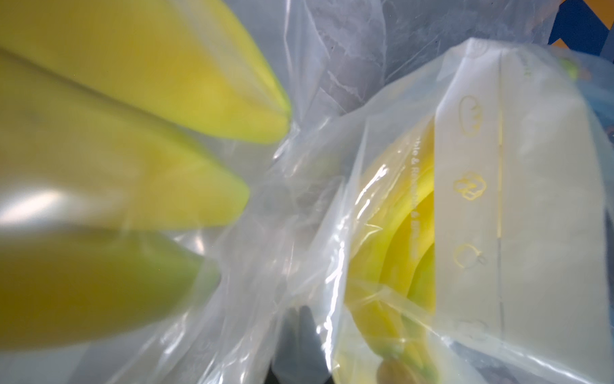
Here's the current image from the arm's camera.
depth of point (401, 65)
Give it in inches. Just the number.
Answer:
6.2
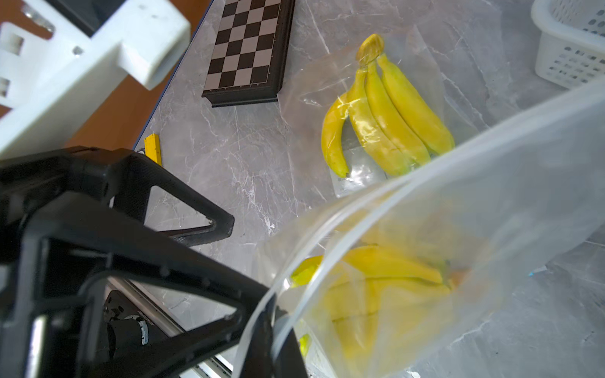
depth of point (458, 74)
Give it in inches. Just the number.
Answer:
16.4
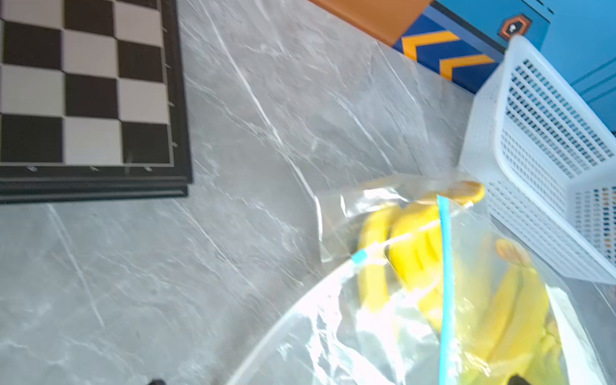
depth of point (278, 233)
Give it in inches. Just the number.
Answer:
14.1
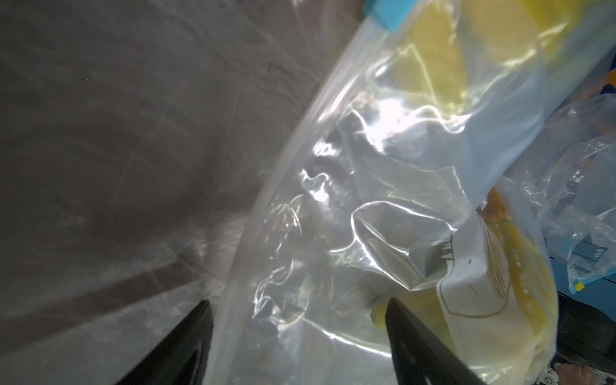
depth of point (91, 262)
Give it in inches. Just the number.
Answer:
3.3
